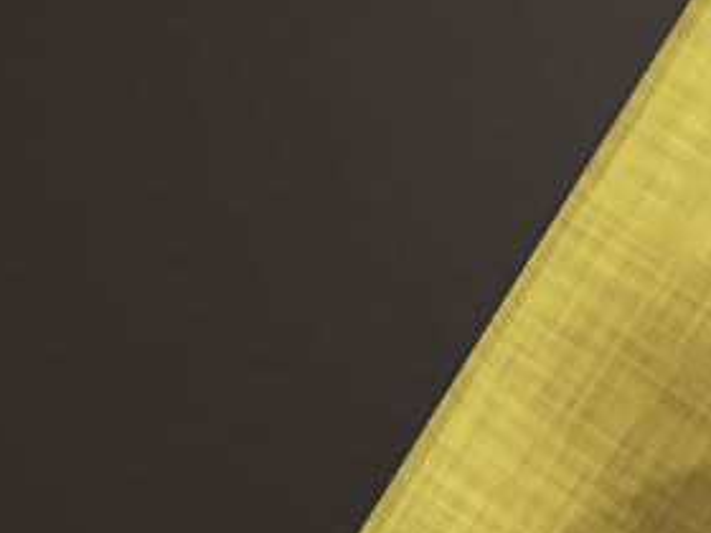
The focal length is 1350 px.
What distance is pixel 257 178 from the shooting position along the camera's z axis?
1147mm

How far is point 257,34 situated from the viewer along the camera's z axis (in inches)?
44.70

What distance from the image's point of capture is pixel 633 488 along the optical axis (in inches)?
5.21

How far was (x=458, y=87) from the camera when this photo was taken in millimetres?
1083

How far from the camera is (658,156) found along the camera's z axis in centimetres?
12.9
